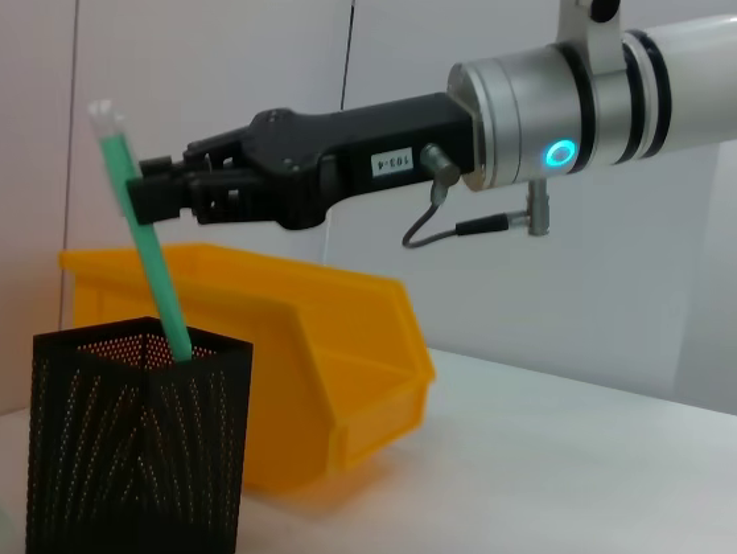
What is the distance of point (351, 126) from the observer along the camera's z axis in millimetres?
342

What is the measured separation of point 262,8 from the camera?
2.440 ft

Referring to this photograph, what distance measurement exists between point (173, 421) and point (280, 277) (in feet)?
0.829

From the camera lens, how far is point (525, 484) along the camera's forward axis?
21.22 inches

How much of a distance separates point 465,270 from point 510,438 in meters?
0.280

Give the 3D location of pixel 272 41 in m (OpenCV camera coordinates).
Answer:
(-0.090, -0.222, 0.766)

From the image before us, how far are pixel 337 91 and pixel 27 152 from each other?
43.2 cm

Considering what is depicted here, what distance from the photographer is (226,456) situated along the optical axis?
1.241 feet

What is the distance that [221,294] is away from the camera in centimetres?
45.7

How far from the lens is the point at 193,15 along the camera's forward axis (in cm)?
65.9

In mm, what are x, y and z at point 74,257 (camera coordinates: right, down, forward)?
(-184, -12, 506)

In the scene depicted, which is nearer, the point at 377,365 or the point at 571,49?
the point at 571,49

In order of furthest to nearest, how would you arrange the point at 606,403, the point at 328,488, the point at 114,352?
1. the point at 606,403
2. the point at 328,488
3. the point at 114,352

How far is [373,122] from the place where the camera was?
34.3 cm

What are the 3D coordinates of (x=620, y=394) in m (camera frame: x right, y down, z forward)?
(0.245, 0.115, 0.788)

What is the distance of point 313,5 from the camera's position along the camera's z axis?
822 millimetres

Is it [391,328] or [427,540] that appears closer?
[427,540]

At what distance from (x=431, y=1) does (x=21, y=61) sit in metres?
0.473

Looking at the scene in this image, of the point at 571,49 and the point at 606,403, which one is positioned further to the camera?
the point at 606,403

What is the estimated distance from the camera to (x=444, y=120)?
1.118 ft

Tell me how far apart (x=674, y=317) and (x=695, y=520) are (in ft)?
1.028

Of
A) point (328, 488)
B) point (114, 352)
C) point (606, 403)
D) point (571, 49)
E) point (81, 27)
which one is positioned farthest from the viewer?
point (606, 403)

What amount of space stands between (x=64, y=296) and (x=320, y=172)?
12.92 inches
